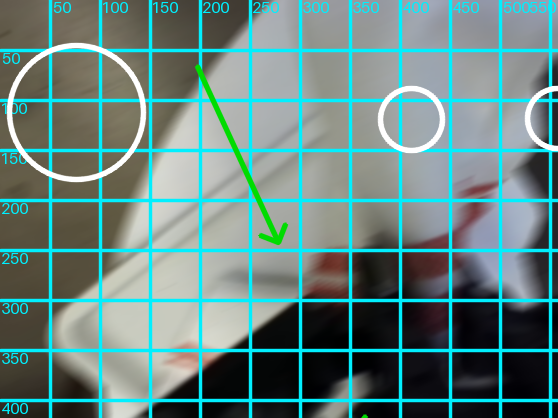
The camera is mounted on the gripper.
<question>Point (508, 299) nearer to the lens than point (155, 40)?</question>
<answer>yes</answer>
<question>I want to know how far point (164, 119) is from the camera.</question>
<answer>110.0 centimetres</answer>
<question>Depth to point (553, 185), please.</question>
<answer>33.6 centimetres</answer>
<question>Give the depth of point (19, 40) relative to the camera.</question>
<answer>102.7 centimetres</answer>
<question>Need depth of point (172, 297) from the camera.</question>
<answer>37.5 centimetres</answer>
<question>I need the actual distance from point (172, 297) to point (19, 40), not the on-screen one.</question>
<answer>88.8 centimetres</answer>
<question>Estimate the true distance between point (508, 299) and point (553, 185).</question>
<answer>25.8 centimetres</answer>
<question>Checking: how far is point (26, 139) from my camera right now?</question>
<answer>111.0 centimetres</answer>
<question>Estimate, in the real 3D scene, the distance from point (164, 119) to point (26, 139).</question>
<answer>30.4 centimetres</answer>
